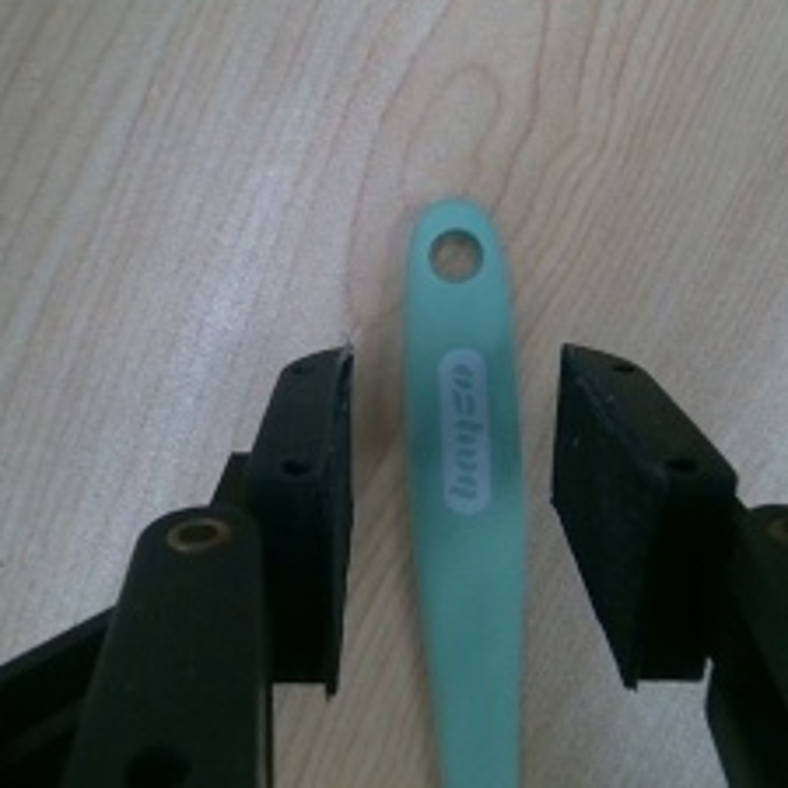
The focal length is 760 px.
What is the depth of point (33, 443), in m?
0.12
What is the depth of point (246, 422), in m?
0.12
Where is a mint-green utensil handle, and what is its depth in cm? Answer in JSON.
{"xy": [467, 492], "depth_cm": 11.5}
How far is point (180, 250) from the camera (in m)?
0.12
